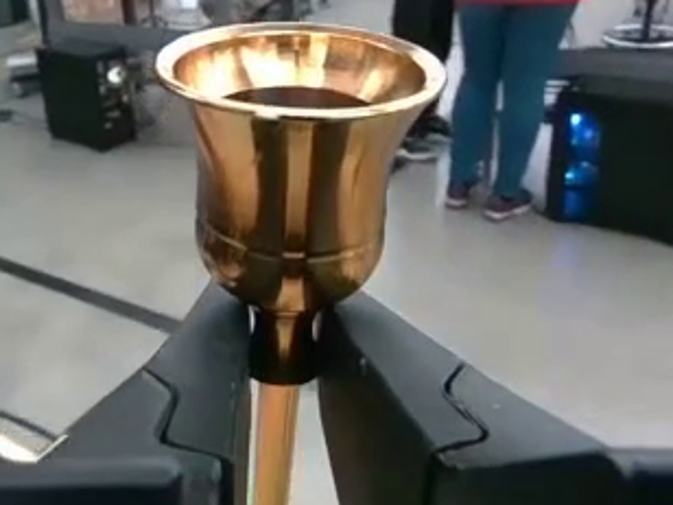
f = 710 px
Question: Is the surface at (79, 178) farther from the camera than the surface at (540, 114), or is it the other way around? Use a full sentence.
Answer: Checking the surface at (79, 178) against the surface at (540, 114), the farther from the camera turns out to be the surface at (79, 178).

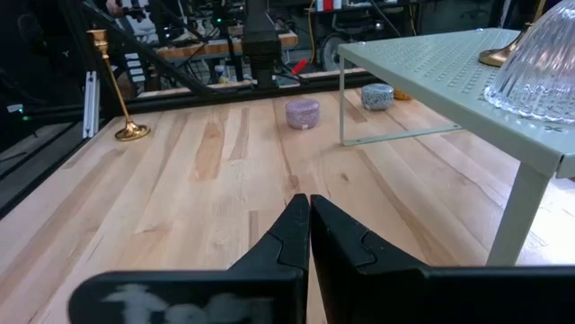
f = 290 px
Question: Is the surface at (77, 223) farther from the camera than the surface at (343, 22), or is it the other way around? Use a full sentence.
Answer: Checking the surface at (77, 223) against the surface at (343, 22), the farther from the camera turns out to be the surface at (343, 22).

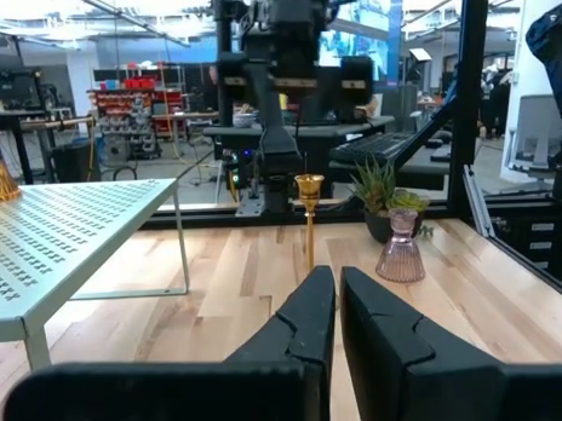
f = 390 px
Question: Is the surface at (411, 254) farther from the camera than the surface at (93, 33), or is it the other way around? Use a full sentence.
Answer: Checking the surface at (411, 254) against the surface at (93, 33), the farther from the camera turns out to be the surface at (93, 33).

